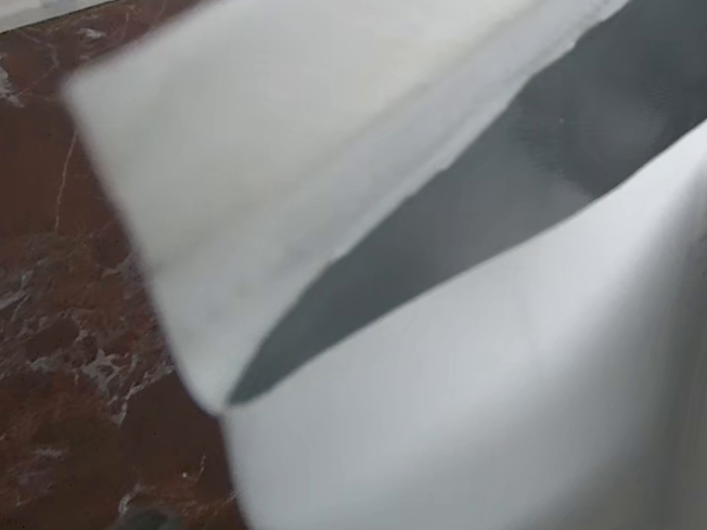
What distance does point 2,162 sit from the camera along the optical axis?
41.6 centimetres

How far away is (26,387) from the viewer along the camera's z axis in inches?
13.99

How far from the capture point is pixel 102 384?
353 mm

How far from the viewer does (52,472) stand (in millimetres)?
337

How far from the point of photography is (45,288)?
37.8 cm

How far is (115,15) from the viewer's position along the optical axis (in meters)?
0.467

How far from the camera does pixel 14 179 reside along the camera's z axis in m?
0.410
